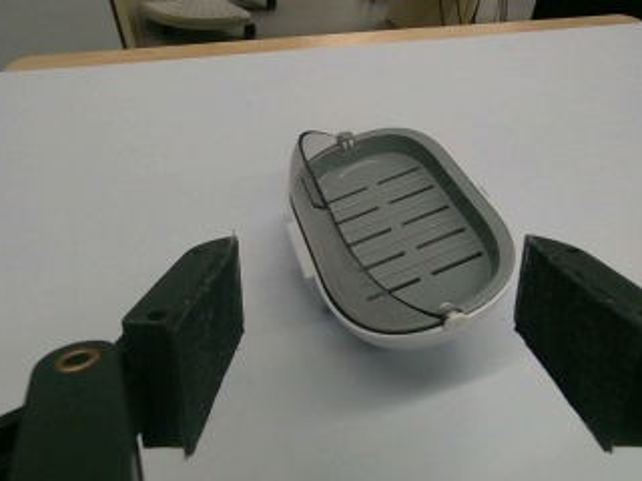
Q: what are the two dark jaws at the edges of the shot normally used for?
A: They're gripper fingers, used to grasp and hold objects.
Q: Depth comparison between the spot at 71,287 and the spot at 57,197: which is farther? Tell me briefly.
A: The spot at 57,197 is further away.
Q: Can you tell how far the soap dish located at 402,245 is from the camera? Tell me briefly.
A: Roughly 8.3 inches.
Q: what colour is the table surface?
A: White, with a light wood edge
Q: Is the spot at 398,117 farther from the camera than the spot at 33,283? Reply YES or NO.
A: YES
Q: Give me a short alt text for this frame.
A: A lidded oval container with a slotted tray sits on a white tabletop between two dark gripper fingers.
